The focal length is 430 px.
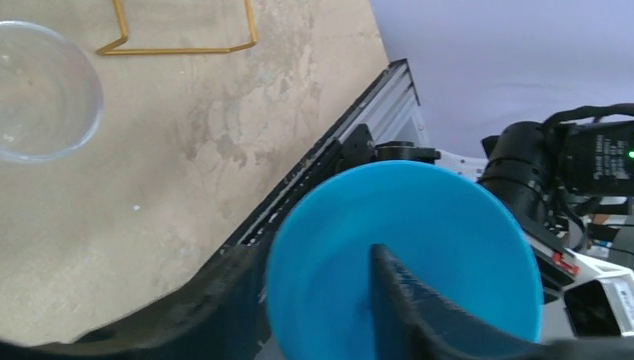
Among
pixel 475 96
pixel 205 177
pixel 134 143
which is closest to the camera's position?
pixel 134 143

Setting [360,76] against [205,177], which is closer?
[205,177]

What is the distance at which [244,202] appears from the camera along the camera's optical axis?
509 mm

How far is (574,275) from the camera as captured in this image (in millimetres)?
279

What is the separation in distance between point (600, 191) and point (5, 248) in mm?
446

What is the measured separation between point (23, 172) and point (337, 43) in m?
0.457

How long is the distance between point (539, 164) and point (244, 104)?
325mm

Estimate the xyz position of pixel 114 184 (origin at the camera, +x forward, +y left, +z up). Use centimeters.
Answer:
(39.0, 18.1, -0.4)

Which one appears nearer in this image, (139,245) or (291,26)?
(139,245)

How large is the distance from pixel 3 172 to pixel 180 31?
0.208 m

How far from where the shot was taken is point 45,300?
348 millimetres

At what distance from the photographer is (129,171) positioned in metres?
0.401

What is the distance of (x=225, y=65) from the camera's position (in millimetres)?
488

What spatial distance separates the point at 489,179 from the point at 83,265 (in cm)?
34.2

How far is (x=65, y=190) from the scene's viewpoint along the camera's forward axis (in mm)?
359

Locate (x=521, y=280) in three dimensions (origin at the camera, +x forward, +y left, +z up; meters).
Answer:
(0.134, -0.066, -0.032)

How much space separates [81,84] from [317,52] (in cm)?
44.7

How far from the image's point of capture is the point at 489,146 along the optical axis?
395 mm

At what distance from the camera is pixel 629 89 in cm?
64.1

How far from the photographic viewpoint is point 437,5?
70.1 cm

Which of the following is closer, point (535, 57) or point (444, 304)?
point (444, 304)

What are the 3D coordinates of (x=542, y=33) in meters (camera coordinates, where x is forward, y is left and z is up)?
(0.648, -0.352, 0.228)

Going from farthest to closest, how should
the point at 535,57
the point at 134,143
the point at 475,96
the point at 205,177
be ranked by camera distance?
the point at 475,96 > the point at 535,57 > the point at 205,177 > the point at 134,143
